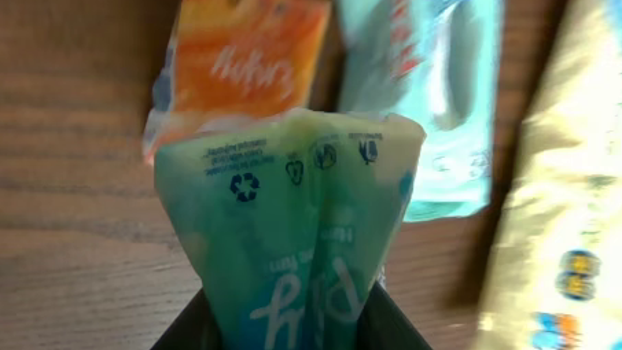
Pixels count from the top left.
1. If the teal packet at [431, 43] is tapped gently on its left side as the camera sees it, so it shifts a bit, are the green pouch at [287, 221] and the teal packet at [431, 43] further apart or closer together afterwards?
Further apart.
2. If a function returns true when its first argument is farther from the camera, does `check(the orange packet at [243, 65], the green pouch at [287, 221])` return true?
Yes.
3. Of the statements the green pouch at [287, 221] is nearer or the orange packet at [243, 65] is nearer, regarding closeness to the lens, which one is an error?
The orange packet is nearer.
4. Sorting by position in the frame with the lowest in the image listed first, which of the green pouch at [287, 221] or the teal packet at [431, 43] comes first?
The green pouch.
